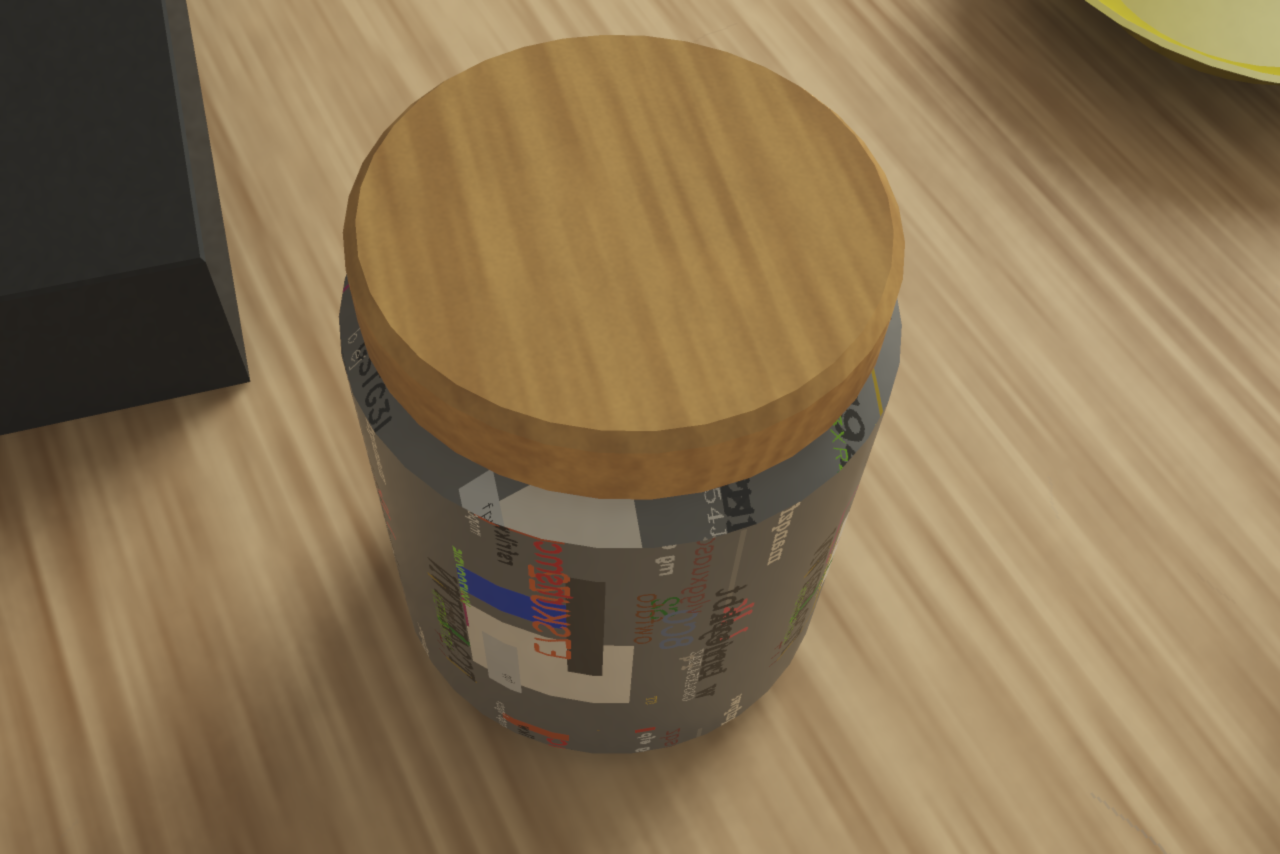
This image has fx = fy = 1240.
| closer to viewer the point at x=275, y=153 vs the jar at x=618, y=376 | jar at x=618, y=376 |
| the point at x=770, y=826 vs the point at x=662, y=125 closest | point at x=662, y=125 |
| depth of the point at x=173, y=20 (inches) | 11.9 |
